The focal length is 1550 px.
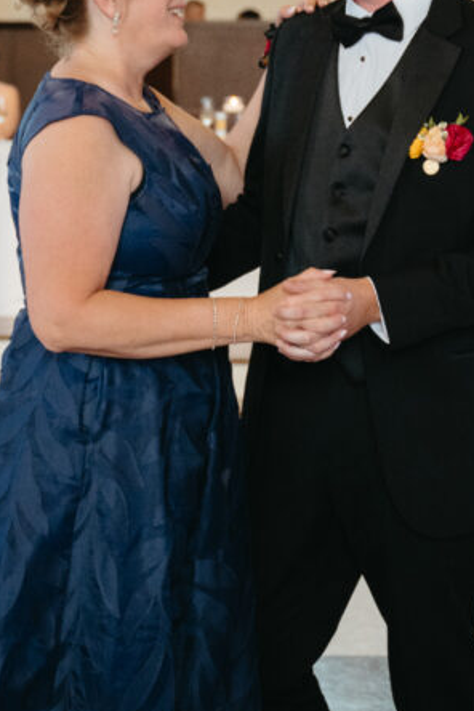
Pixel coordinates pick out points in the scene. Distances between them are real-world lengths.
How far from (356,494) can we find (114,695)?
1.25 feet

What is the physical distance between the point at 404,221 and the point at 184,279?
283 millimetres

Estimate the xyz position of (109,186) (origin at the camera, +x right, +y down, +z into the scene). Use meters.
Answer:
(-0.15, -0.20, 1.80)

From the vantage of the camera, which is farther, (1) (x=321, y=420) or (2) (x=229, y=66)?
(2) (x=229, y=66)

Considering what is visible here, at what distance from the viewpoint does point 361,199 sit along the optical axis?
194 cm

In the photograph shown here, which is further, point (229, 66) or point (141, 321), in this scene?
point (229, 66)

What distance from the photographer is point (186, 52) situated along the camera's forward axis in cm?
800

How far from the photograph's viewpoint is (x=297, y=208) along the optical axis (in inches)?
78.8

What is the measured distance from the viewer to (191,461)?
1895 mm

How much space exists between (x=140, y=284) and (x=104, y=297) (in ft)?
0.28

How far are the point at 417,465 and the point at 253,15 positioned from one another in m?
9.29

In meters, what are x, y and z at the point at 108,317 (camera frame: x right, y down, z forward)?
(-0.15, -0.04, 1.80)

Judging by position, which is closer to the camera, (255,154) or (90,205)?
(90,205)

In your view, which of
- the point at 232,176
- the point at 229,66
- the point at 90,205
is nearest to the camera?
the point at 90,205

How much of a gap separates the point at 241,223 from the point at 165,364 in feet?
1.15

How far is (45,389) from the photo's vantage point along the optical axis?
187 cm

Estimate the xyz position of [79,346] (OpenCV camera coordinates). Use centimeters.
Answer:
(-18, -1, 181)

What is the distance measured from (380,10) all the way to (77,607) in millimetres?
819

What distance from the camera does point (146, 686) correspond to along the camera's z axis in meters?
1.85

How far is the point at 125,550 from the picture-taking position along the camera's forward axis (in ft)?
6.08

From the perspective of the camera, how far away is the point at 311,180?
6.54ft

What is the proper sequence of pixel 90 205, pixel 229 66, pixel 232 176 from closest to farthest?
pixel 90 205 < pixel 232 176 < pixel 229 66

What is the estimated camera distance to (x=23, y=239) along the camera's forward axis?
1815mm
